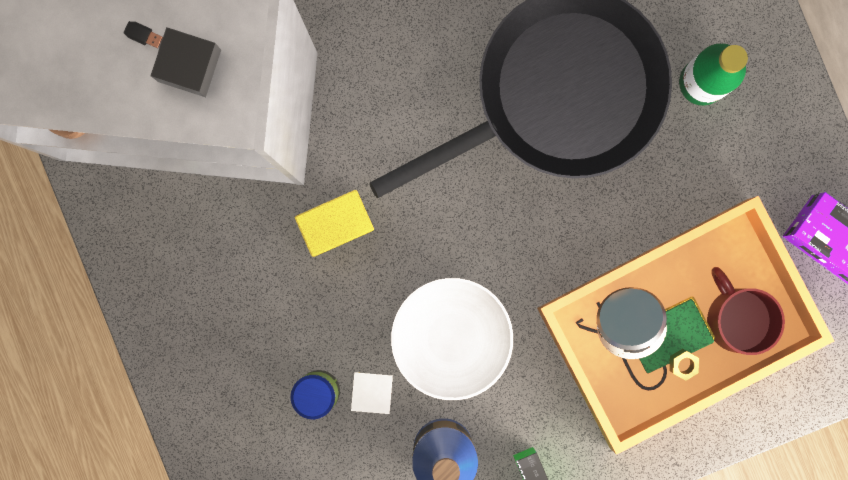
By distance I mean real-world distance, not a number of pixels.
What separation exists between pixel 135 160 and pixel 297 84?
1.099 feet

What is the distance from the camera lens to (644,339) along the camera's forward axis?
2.13 m

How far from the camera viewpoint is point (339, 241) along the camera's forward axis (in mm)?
2195

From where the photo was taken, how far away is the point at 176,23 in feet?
5.51

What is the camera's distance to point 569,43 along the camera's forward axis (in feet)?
7.31

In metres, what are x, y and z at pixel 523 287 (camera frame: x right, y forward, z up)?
(0.126, 2.223, -0.060)

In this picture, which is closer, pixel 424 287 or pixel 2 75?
pixel 2 75

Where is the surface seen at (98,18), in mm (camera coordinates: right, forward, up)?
(-311, 1679, 212)

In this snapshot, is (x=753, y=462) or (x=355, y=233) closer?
(x=355, y=233)

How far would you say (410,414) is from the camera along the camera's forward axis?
7.279 feet

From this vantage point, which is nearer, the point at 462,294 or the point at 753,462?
the point at 462,294

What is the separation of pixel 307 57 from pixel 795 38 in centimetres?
62.9

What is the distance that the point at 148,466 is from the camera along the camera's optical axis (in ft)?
10.07

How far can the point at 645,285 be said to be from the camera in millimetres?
2220

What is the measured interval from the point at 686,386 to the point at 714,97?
368 mm

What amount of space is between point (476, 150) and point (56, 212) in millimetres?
1115

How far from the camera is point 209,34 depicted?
1679 mm
